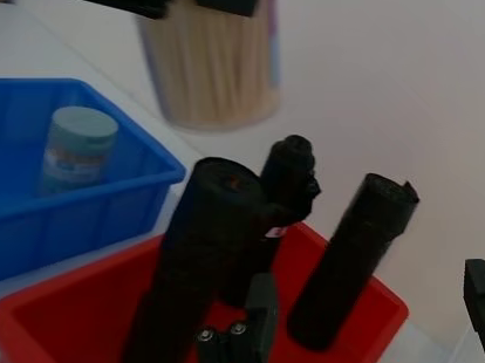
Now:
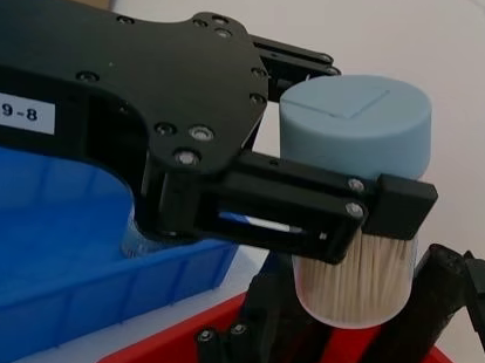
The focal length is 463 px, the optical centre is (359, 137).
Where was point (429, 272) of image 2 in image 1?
[364, 201]
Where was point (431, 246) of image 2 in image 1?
[368, 176]
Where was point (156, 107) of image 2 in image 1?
moved
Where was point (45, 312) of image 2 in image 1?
out of view
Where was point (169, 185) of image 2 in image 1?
on the gripper
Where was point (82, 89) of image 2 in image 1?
moved
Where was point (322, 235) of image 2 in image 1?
moved
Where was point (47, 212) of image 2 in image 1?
out of view
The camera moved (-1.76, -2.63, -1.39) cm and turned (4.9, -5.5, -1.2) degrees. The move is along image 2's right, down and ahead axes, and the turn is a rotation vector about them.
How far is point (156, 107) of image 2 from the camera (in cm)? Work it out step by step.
Same point in image 1: it moved, so can't triangulate
Depth: about 13.0 cm
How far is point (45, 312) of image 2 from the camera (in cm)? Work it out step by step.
Same point in image 1: out of view, so can't triangulate
Depth: about 30.5 cm
